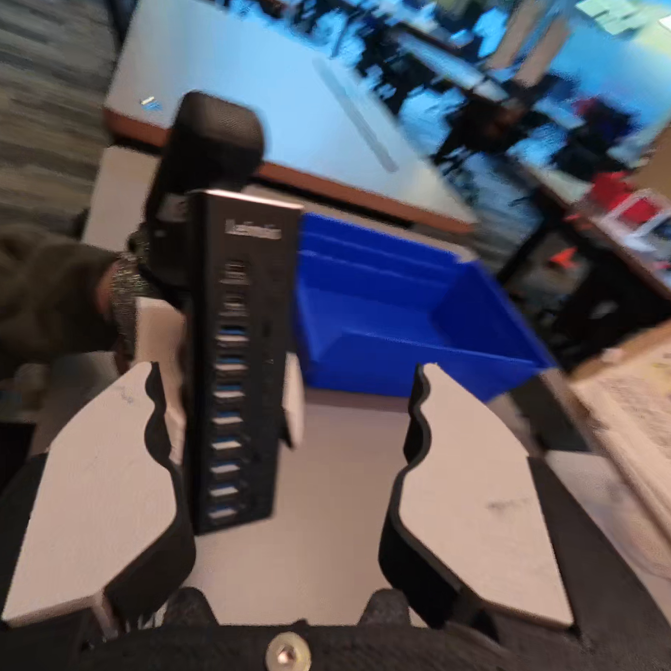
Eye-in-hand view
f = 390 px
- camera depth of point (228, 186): 22 centimetres
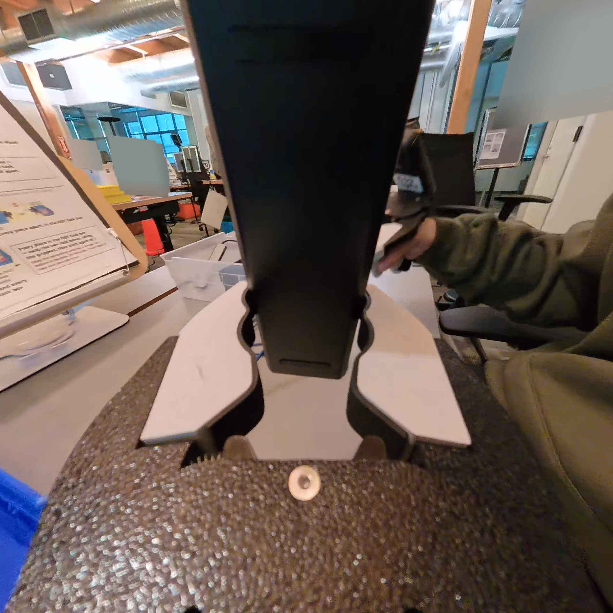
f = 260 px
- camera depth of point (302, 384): 34 centimetres
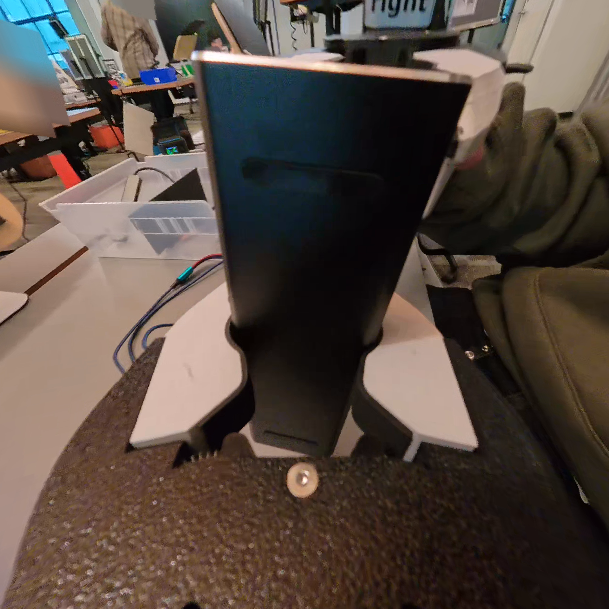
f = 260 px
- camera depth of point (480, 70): 8 centimetres
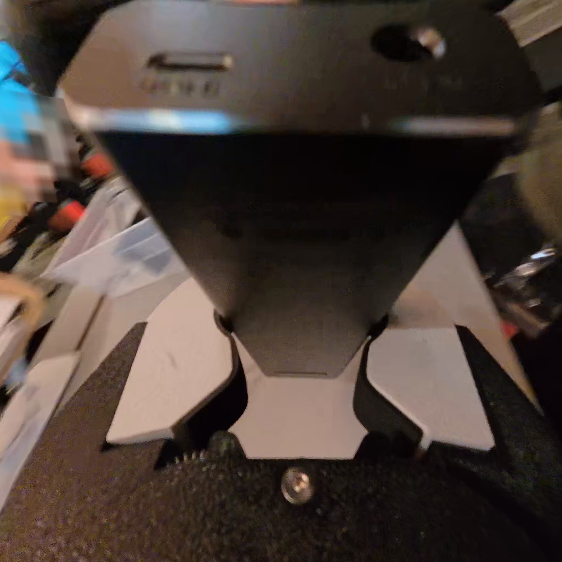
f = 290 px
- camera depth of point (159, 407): 7 centimetres
